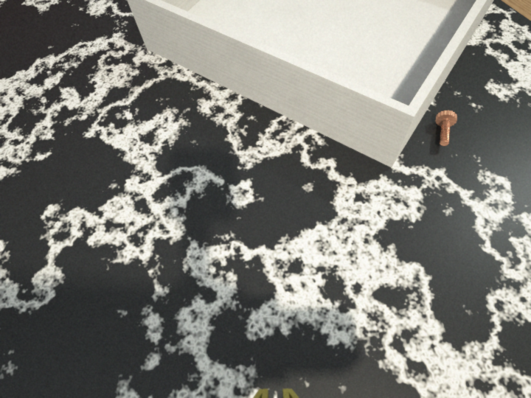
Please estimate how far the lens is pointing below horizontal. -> 62°
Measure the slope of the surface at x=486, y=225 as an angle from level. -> 0°
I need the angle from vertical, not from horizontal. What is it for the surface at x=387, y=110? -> 0°
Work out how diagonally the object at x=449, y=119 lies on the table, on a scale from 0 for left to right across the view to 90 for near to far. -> 74°
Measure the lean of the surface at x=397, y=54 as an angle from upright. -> 90°
